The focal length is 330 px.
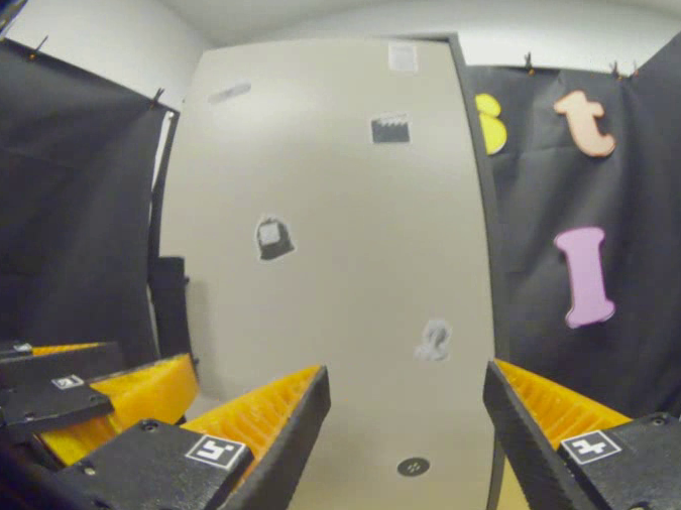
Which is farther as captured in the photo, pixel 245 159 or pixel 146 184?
pixel 146 184

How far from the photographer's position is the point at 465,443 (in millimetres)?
261

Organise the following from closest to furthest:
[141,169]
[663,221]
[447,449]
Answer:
[447,449], [663,221], [141,169]

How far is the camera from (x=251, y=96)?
318 mm

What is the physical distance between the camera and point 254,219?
29.9 cm

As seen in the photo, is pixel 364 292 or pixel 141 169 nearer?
pixel 364 292

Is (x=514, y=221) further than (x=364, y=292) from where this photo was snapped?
Yes

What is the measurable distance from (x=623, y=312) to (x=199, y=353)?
2.842ft

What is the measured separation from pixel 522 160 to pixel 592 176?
210mm

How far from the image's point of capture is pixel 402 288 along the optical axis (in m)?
0.285

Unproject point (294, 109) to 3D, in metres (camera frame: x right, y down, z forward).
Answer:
(-0.056, -0.175, 0.313)

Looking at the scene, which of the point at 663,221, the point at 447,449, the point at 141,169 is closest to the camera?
the point at 447,449

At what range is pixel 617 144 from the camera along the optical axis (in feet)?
1.983

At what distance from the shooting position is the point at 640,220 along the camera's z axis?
0.560 meters

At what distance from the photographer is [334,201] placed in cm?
29.8

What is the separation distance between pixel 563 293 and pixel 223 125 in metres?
0.772

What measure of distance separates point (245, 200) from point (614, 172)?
89.6 cm

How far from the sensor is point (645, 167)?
56.1 centimetres

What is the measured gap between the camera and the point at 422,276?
285 millimetres

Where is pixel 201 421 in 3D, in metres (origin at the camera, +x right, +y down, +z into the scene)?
(-0.053, 0.067, 0.092)

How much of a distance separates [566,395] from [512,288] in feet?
2.178

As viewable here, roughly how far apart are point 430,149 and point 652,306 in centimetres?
77.2

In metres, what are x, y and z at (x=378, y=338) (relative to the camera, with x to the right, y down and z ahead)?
(0.033, 0.086, 0.281)
